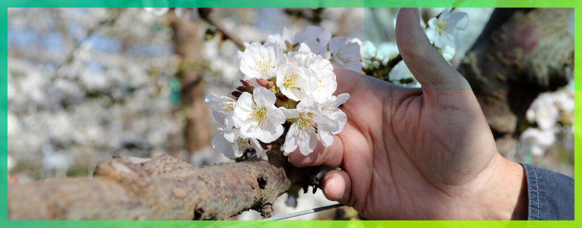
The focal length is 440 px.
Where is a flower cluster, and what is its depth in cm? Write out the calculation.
Position in the image: (285, 94)
Endpoints: (216, 150), (354, 43)
Size in the image = √((354 − 216)² + (150 − 43)²) = 175 px
Actual size ≈ 13.0 cm
Distance = focal length × actual size ÷ size in the image = 440 × 13.0 ÷ 175 = 32.7 cm
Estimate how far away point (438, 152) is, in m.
0.372
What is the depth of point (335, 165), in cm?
40.4
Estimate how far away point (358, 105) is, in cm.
41.3
